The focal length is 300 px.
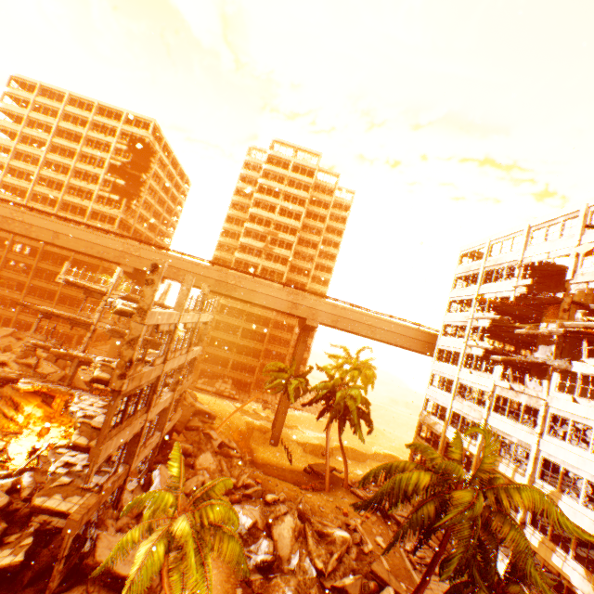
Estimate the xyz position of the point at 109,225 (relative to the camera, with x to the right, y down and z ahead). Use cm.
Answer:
(-3225, -1218, 5097)

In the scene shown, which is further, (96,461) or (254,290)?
(254,290)

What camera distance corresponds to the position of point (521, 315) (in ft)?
118

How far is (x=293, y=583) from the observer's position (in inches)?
677

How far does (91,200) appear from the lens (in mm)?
56125

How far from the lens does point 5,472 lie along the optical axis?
1764 cm

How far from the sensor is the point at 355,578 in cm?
1745

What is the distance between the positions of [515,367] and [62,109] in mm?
80207

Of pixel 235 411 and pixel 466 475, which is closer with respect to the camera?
pixel 466 475

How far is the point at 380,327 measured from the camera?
3844cm

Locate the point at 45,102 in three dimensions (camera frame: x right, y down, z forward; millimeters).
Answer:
(-43428, -33635, 51375)

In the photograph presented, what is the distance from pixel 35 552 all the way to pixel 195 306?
14.6m

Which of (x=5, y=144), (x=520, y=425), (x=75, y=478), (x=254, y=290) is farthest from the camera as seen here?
(x=5, y=144)

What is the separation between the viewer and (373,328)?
3847 centimetres

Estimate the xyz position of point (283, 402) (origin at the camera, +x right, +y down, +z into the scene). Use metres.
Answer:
(-1.84, 14.41, 40.62)

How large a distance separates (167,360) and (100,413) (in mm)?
4302

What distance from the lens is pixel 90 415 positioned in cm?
1548

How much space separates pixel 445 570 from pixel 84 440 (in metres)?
15.0

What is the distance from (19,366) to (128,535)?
3080cm

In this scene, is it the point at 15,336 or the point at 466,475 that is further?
the point at 15,336

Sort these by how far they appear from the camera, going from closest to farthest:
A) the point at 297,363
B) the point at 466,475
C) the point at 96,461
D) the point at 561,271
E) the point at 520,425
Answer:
the point at 96,461, the point at 520,425, the point at 466,475, the point at 561,271, the point at 297,363

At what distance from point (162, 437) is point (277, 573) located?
12.3 metres

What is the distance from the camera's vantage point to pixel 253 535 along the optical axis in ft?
63.2
